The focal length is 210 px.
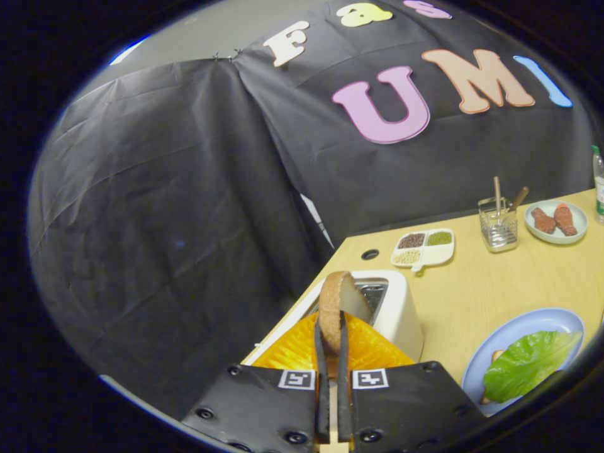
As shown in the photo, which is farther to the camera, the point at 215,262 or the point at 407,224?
the point at 407,224

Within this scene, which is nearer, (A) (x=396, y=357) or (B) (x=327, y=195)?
(A) (x=396, y=357)

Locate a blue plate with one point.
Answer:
(514, 330)

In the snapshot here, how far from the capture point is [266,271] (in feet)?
2.364

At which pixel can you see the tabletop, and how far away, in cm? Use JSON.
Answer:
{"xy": [492, 284], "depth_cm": 25.3}

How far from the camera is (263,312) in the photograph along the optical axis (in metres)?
0.670

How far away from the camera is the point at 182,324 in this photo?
0.477 metres

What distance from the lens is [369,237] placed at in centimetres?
75.9

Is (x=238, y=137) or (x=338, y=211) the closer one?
(x=238, y=137)

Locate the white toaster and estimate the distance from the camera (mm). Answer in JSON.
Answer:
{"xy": [394, 314], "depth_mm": 156}

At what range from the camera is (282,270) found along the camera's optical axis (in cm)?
79.0

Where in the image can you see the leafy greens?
(527, 361)

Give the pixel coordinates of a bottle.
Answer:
(600, 185)

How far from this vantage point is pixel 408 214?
0.738 metres

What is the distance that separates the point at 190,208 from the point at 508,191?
3.582 ft

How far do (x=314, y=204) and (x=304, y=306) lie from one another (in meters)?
0.729

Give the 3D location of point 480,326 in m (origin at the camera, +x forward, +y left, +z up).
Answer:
(0.195, -0.277, -0.185)

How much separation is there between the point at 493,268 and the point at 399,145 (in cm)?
57.7

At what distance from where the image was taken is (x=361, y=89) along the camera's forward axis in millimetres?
609

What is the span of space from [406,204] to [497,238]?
44.0cm

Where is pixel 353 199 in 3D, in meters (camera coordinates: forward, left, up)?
(0.833, -0.213, 0.132)

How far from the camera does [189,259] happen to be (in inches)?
21.86
